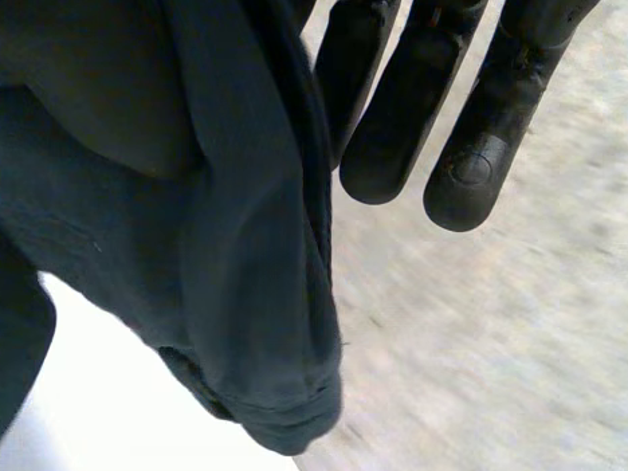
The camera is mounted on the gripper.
Prompt: Depth to pixel x=548, y=444, please.
1: 110.6cm
2: 50.9cm
Response: 2

Prompt: What depth would a depth sensor at the camera report for pixel x=477, y=154?
1: 11.5cm
2: 21.7cm
3: 3.2cm
4: 6.1cm
Response: 1

Prompt: Tell me the distance from the camera to pixel x=99, y=427.
1: 38.4cm
2: 372.9cm
3: 174.8cm
4: 81.9cm
Response: 1

Prompt: How far from the camera would you say pixel x=368, y=337 is?
1: 59.0cm
2: 248.2cm
3: 121.0cm
Response: 1

Prompt: How far is pixel x=529, y=346 from where the picture was taken?
1: 91.6cm
2: 52.9cm
Response: 2

Prompt: Measure how far pixel x=548, y=444 and pixel x=99, y=427 are from each other.
1: 40.0cm
2: 81.9cm
3: 19.6cm
4: 167.5cm
Response: 1

Prompt: What's the camera depth reading for pixel x=397, y=121?
1: 55.1cm
2: 26.3cm
3: 12.6cm
Response: 3

